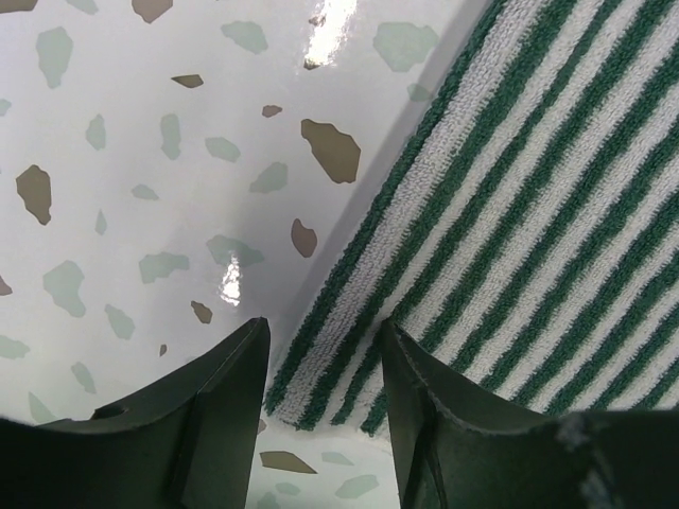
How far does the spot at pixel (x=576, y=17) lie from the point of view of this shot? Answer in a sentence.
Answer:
Its depth is about 12.7 cm.
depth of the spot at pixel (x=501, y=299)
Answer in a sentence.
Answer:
I'd say 15.9 cm.
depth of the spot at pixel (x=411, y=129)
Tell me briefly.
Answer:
Around 13.6 cm.
